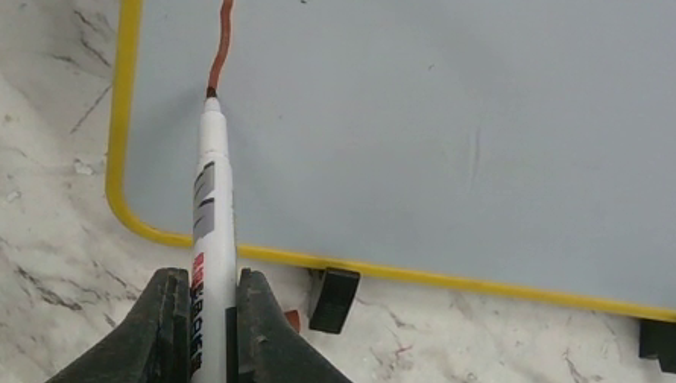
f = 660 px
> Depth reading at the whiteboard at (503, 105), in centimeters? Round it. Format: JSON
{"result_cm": 22}
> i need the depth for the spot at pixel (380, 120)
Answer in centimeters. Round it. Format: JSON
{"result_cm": 22}
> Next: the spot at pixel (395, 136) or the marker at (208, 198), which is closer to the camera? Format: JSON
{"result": "marker at (208, 198)"}
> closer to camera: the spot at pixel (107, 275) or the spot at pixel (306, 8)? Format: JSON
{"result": "spot at pixel (306, 8)"}
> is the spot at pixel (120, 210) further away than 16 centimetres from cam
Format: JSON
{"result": true}
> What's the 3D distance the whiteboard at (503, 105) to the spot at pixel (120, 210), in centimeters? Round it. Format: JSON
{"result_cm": 14}
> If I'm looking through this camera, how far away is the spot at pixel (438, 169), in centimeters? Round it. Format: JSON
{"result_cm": 23}
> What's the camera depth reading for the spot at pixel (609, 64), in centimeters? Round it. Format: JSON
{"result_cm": 21}
